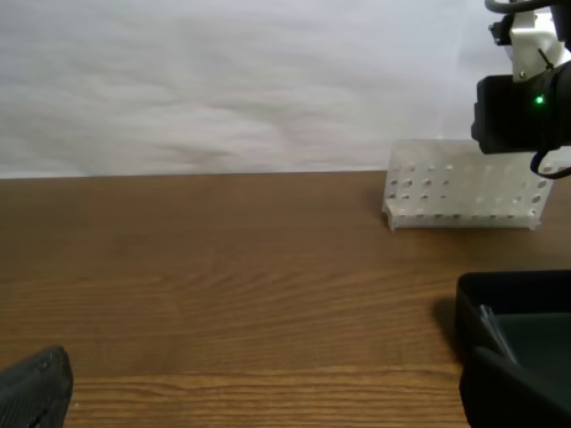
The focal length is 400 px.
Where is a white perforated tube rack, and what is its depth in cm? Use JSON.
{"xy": [457, 187], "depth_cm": 46.2}
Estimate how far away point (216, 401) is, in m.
0.286
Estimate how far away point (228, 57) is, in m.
0.552
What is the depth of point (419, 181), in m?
0.460
